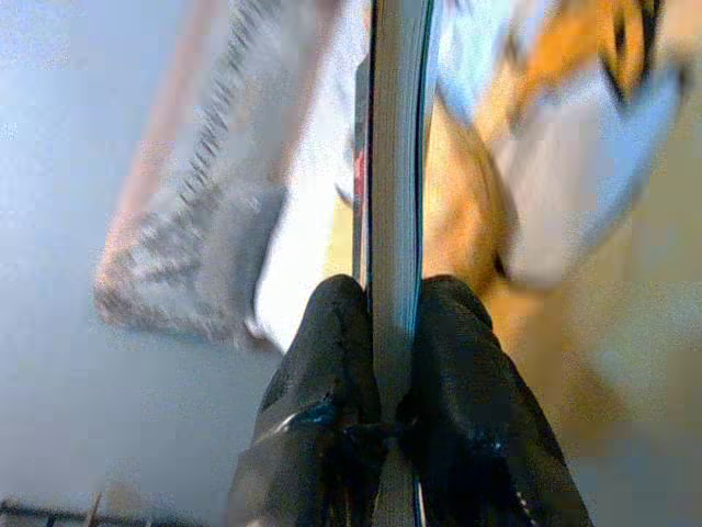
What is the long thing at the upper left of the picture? A clear plastic package with dark lettering
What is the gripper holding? A book, held edge-on
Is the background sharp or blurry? Blurry
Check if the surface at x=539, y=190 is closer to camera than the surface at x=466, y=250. Yep.
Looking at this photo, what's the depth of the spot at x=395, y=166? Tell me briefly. Approximately 72 millimeters.
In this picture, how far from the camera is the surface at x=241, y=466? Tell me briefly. Approximately 63 millimeters.
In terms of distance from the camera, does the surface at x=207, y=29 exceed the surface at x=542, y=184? Yep.
